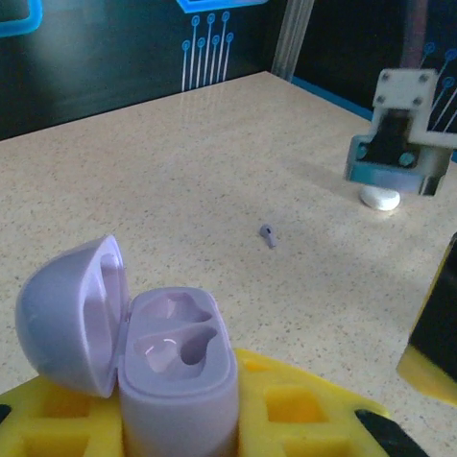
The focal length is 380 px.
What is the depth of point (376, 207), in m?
0.51
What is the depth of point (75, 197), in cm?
48.2
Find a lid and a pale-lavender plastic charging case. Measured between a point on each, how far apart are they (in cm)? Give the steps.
Lid: at (73, 302), depth ≈ 5.8 cm
Pale-lavender plastic charging case: at (85, 336), depth ≈ 5.7 cm
Difference across the image ≈ 0.5 cm
Depth difference = 5.8 - 5.7 = 0.1 cm
Straight-line distance = sqrt(difference across the image^2 + depth difference^2) = sqrt(0.5^2 + 0.1^2) = 0.5 cm
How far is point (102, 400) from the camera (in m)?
0.06
